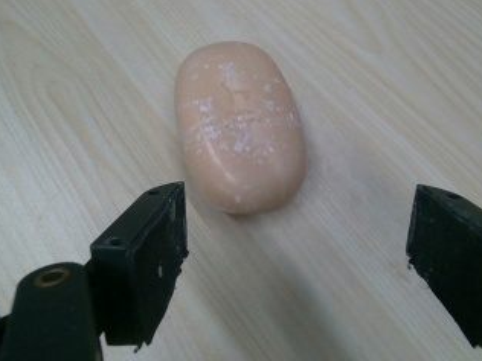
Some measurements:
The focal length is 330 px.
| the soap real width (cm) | 5.6 |
